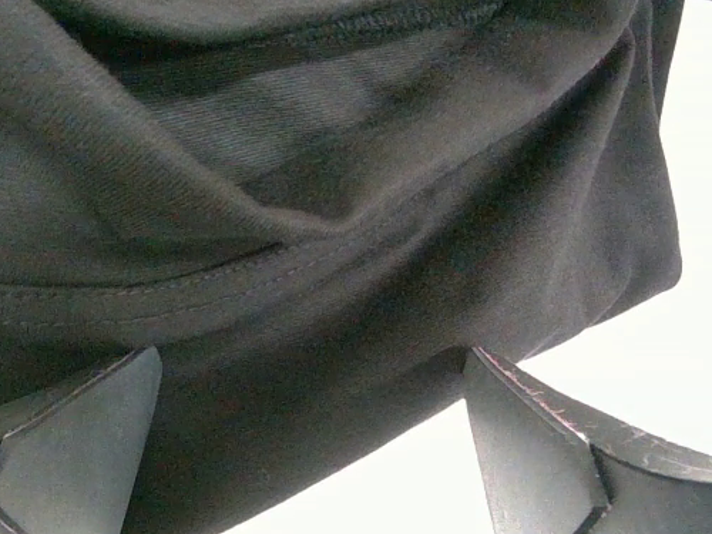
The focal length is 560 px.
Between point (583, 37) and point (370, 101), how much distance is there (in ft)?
0.211

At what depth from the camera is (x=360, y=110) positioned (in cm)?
15.5

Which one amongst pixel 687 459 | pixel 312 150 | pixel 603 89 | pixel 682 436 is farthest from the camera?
pixel 682 436

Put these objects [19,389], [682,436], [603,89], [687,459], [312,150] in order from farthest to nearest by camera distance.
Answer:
[682,436], [603,89], [312,150], [19,389], [687,459]

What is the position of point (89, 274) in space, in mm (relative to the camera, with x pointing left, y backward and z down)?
(60, -123, 2)

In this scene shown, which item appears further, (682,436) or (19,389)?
(682,436)

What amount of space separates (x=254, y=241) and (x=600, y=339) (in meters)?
0.183

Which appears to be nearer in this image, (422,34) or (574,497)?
(574,497)

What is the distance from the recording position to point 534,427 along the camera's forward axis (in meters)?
0.097

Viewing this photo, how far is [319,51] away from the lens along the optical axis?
147 mm

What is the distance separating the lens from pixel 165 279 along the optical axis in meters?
0.132

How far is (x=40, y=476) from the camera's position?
8.7cm

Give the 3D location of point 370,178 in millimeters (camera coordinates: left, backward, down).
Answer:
(-4, -146, -23)

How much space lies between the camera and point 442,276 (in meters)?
0.178

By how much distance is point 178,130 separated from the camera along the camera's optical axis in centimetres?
13.1

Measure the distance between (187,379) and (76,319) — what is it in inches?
1.46

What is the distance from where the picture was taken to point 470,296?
175 millimetres

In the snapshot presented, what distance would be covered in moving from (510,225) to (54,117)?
0.440 feet

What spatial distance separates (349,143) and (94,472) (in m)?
0.100

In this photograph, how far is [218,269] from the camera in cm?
13.6

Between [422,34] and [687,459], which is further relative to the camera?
[422,34]

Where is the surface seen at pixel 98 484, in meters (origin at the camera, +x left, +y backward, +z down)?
(0.052, -0.109, 0.044)

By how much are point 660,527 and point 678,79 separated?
0.756 ft
